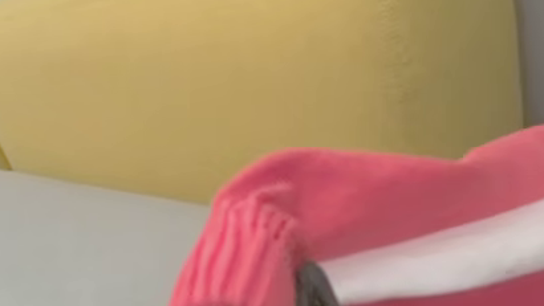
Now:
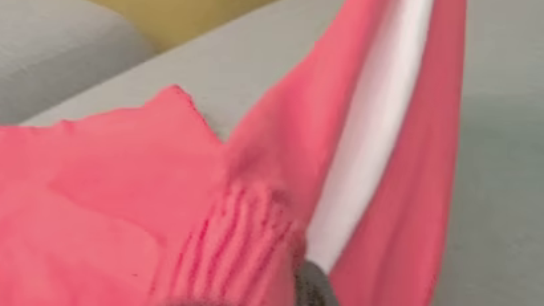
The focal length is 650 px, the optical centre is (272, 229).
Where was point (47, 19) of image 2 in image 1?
hidden
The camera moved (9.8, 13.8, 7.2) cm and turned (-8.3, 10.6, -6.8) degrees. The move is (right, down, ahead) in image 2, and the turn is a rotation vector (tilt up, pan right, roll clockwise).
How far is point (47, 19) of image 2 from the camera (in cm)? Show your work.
In image 1: hidden, so can't triangulate
Depth by eye ≈ 67.6 cm
